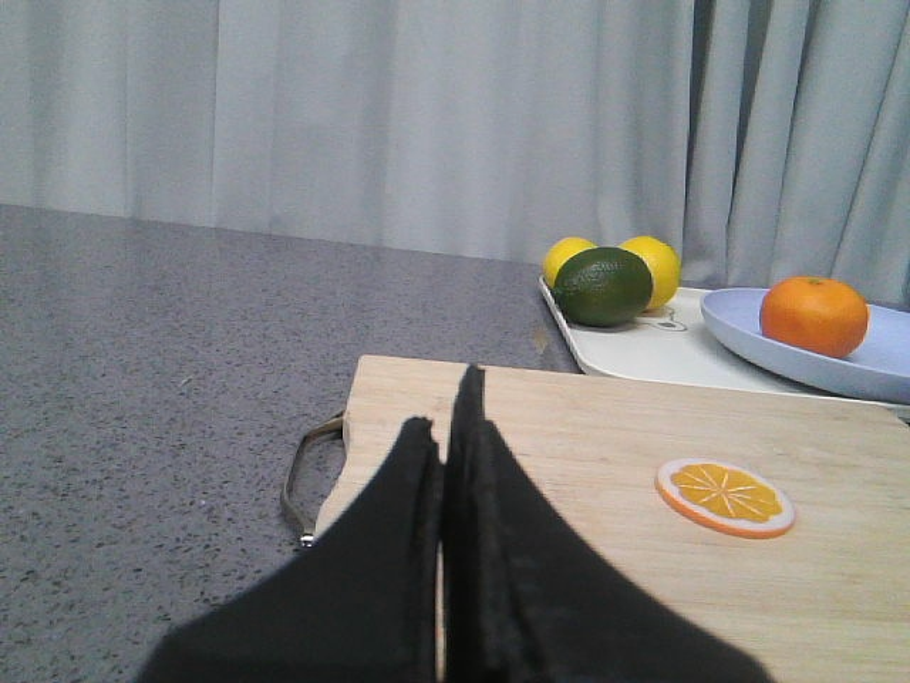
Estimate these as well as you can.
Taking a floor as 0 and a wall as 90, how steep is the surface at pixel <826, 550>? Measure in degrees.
0°.
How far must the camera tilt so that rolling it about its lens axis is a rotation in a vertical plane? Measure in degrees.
20°.
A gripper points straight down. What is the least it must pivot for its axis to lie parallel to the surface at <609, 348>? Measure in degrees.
89°.
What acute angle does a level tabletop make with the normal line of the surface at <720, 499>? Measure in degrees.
88°.
